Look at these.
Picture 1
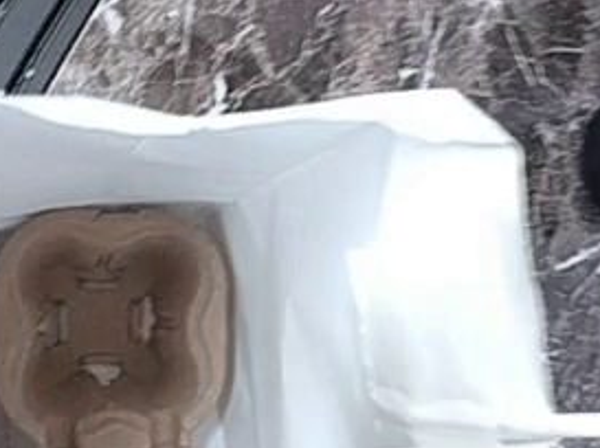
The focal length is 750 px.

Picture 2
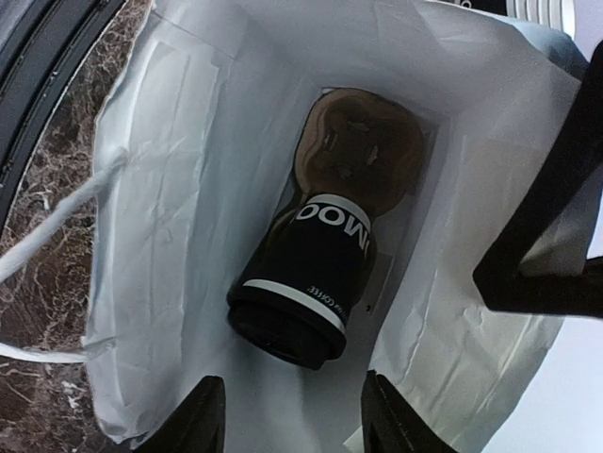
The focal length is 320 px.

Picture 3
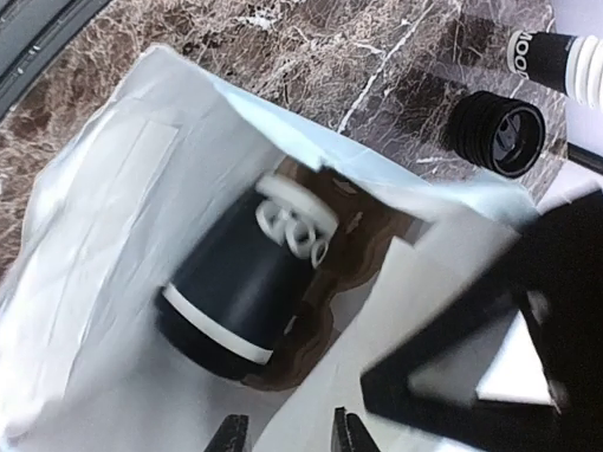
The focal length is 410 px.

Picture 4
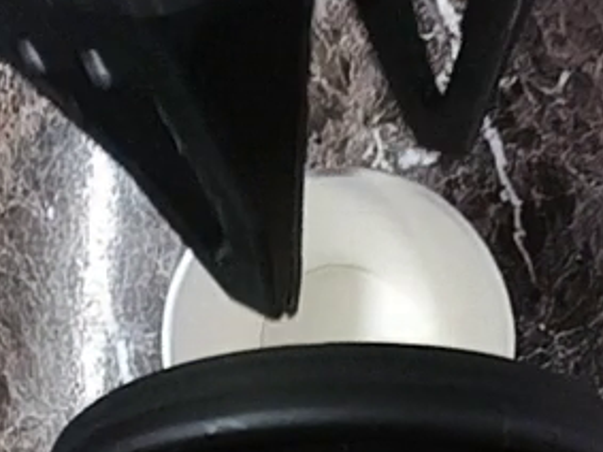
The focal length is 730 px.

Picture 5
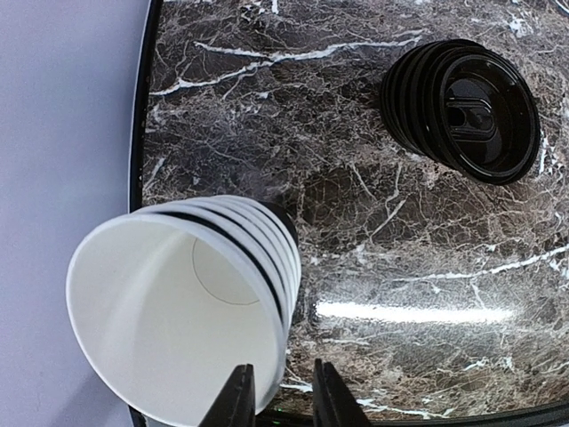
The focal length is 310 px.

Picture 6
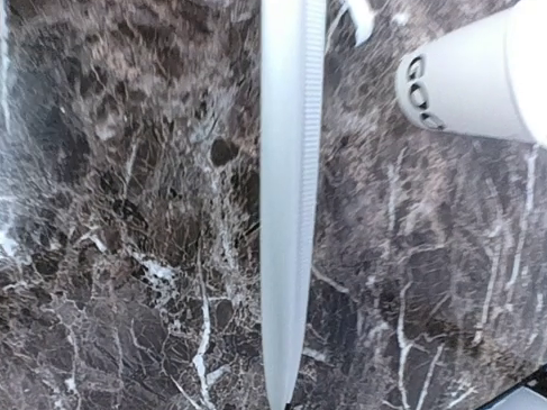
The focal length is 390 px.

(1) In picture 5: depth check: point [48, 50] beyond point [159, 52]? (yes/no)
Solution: No.
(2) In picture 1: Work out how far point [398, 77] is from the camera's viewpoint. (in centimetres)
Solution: 43.9
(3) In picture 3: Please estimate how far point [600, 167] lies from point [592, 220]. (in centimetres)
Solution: 87.8
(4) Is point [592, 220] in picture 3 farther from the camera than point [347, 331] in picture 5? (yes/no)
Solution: No.
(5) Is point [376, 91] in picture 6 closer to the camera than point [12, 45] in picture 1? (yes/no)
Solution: Yes.
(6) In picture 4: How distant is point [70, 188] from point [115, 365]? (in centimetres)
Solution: 7.6
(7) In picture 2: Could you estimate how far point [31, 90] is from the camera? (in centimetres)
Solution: 15.8
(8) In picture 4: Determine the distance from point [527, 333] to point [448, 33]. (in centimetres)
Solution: 13.0
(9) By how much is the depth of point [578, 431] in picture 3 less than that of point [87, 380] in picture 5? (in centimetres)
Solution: 21.2
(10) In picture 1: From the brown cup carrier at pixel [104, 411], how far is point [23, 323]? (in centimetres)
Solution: 5.1
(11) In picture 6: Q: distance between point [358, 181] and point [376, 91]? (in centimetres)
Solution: 6.4
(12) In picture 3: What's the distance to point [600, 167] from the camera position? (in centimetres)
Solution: 70.9
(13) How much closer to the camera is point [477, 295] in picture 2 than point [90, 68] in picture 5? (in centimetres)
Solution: 16.4
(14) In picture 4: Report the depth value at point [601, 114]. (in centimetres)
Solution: 29.2
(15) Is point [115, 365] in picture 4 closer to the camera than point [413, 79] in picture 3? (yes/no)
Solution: Yes.
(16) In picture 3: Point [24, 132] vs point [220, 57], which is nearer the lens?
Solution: point [24, 132]
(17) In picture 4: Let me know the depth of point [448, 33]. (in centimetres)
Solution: 30.1
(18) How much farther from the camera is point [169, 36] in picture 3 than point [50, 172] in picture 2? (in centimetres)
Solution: 5.5
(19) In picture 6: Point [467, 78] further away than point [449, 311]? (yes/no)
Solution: No.
